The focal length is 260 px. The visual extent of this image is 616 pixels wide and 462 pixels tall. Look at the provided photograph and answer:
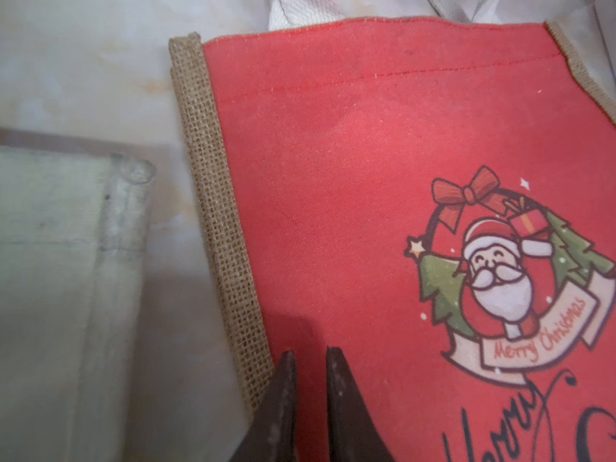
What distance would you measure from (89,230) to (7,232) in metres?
0.018

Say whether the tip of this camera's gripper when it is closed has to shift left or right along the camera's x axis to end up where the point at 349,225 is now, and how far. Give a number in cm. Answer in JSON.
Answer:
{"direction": "right", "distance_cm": 1.9}

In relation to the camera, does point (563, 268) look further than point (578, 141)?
No

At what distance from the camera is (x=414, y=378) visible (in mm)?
112

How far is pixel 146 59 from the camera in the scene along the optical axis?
115 mm

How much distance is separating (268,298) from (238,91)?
0.089 m

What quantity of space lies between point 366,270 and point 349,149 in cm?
5.5

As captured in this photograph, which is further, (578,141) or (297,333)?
(578,141)

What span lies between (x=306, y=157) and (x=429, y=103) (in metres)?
0.081

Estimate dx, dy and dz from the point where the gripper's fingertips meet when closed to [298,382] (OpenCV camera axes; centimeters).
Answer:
(-0.4, 0.9, 0.7)

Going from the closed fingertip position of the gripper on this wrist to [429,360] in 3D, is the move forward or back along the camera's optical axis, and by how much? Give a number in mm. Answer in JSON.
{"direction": "forward", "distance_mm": 18}

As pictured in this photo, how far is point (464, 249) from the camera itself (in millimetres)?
131

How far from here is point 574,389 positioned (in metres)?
0.125

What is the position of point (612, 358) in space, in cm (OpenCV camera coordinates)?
(15.4, 6.0, 13.3)

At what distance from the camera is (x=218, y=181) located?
0.353 feet

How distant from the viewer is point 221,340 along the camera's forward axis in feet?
0.331

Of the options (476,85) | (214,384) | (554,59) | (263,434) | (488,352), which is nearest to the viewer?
(263,434)

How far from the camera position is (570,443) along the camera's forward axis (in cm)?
11.7

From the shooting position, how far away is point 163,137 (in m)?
0.110

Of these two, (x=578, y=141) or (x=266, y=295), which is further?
(x=578, y=141)

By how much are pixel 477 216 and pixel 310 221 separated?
0.092 metres

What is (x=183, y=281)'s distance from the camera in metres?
0.101

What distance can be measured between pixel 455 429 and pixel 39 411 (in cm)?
14.0

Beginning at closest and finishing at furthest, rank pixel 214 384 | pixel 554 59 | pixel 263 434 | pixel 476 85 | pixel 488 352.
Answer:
pixel 263 434, pixel 214 384, pixel 488 352, pixel 476 85, pixel 554 59

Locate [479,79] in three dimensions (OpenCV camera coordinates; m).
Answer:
(0.108, -0.089, 0.159)

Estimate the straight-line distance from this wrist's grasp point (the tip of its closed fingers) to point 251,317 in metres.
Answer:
0.027

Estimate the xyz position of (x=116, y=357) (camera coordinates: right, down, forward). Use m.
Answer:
(-0.055, 0.034, 0.075)
